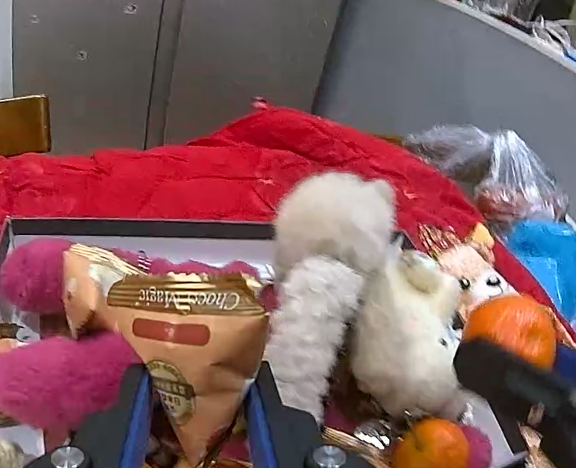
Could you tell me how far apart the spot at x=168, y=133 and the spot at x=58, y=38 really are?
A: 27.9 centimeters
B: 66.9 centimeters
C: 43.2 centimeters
C
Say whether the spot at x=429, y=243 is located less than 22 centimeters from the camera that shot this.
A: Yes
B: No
B
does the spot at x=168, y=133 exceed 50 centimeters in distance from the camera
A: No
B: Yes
B
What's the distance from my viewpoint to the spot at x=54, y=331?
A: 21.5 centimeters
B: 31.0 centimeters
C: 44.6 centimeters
A
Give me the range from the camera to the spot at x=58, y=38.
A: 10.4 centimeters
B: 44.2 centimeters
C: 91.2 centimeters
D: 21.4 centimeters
C
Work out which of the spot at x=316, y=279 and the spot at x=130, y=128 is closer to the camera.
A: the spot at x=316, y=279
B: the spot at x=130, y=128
A
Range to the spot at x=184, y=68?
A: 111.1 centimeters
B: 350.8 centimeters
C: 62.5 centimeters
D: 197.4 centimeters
A
